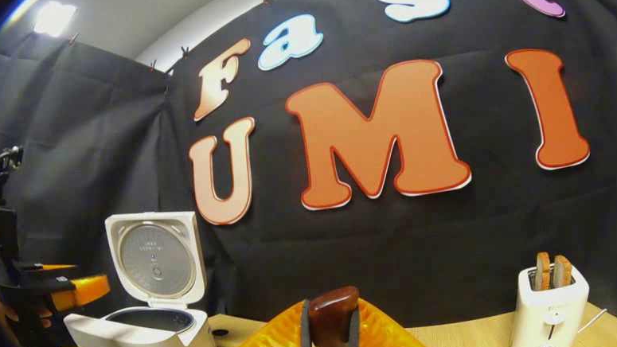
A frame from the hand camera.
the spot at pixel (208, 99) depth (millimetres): 831
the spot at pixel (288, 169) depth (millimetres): 597
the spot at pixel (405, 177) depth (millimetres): 477
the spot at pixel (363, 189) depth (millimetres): 513
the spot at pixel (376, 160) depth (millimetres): 503
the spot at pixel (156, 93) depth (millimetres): 1136
